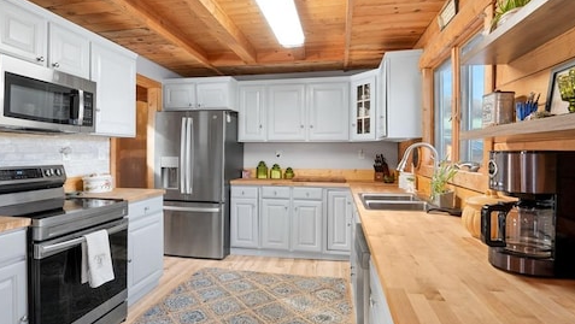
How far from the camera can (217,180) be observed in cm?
371

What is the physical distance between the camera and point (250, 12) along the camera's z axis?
281 centimetres

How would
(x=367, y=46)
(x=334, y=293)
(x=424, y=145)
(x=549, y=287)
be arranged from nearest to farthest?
(x=549, y=287) → (x=424, y=145) → (x=334, y=293) → (x=367, y=46)

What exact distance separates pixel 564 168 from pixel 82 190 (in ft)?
10.2

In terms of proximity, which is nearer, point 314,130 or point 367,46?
point 367,46

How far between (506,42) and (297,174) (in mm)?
3367

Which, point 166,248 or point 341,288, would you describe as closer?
point 341,288

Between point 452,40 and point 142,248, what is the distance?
2.82m

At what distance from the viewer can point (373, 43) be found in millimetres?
3382

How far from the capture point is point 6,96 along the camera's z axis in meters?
1.75

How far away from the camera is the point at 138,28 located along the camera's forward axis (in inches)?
107

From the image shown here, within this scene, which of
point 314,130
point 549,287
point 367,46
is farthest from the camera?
point 314,130

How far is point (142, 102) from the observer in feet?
15.5

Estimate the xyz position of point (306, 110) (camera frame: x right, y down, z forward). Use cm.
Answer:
(23, -66, 406)

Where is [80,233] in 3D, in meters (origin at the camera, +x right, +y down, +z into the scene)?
(-1.26, 0.43, 1.91)

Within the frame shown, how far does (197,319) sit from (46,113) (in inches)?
69.4

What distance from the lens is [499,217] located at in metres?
1.09

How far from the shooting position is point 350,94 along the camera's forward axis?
13.0 feet

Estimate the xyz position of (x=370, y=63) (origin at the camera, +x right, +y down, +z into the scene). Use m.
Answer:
(1.02, -1.23, 4.03)

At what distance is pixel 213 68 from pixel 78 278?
2913mm

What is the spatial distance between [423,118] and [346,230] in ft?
4.93

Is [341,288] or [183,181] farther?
[183,181]

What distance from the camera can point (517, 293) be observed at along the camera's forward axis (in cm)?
87
